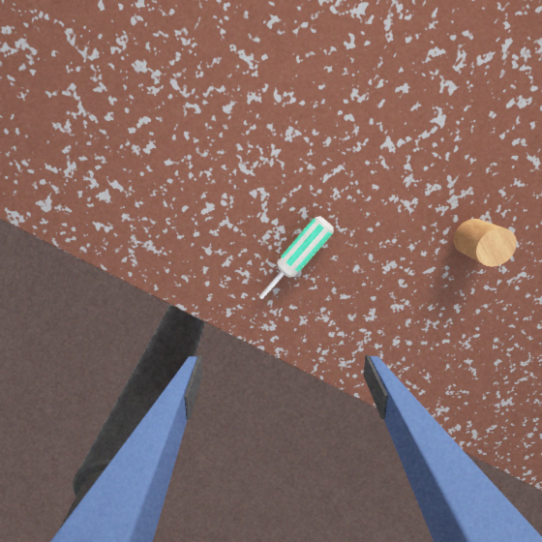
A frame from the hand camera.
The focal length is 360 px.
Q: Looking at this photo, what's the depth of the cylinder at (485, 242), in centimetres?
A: 29.7 cm
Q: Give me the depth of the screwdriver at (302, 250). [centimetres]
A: 31.0 cm
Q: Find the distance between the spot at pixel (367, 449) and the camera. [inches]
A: 52.5 in
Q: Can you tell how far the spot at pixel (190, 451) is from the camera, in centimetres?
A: 131.1 cm
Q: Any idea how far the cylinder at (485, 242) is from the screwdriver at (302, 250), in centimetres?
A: 15.2 cm
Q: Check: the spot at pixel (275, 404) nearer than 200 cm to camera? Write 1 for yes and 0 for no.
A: 1
